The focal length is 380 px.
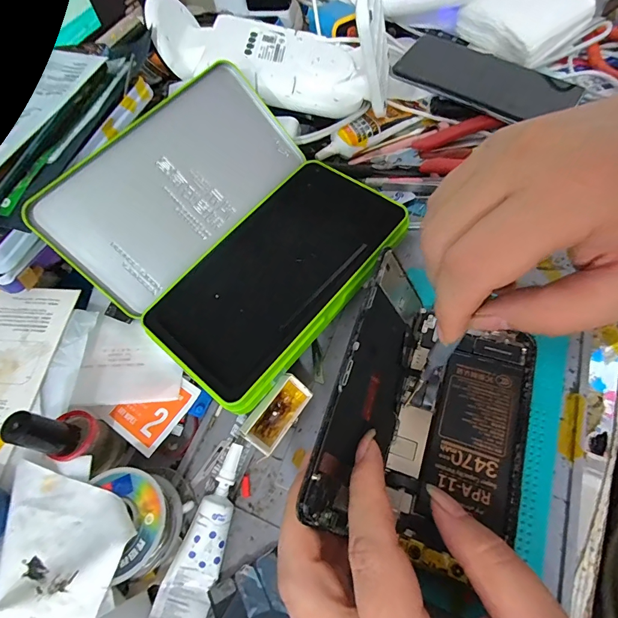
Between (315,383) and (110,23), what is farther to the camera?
(110,23)

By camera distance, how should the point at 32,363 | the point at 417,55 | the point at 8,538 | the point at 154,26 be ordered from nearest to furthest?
the point at 8,538
the point at 32,363
the point at 154,26
the point at 417,55

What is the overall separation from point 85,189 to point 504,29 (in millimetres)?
401

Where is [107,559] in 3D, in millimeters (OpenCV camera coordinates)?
(-98, 122, 184)

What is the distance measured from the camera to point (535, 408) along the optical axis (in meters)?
0.23

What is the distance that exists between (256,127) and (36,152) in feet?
0.54

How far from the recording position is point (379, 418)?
0.722ft

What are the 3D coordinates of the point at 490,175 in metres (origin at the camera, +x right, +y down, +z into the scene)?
(0.069, -0.051, 0.144)

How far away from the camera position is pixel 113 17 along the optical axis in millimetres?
374

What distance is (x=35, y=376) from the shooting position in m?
0.25

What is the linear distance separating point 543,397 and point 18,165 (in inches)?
15.12

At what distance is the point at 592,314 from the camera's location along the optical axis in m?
0.15

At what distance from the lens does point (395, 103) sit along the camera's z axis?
0.37 m

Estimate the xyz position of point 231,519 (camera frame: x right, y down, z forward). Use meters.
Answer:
(-0.045, 0.122, 0.219)

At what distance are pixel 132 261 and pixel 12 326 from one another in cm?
9.3

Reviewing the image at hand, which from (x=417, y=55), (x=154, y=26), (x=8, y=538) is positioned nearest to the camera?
(x=8, y=538)

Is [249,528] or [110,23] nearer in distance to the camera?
[249,528]

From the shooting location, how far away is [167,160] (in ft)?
0.93

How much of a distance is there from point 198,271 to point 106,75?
17.8 cm

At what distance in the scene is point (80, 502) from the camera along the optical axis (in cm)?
20.5

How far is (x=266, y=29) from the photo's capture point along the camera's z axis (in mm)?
355

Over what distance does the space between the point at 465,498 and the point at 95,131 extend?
0.35 m

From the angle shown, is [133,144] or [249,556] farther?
[133,144]
